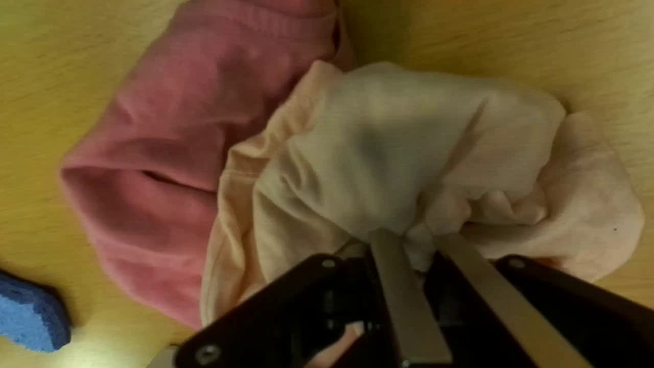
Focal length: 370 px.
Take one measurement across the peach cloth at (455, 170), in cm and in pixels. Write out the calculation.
True span ≈ 15.7 cm
Edge pixels: (217, 197), (614, 153)
Apparent span = sqrt((614 - 217)^2 + (197 - 153)^2) = 399 px
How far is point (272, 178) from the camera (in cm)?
14.2
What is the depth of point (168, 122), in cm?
16.8
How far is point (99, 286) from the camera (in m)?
0.307
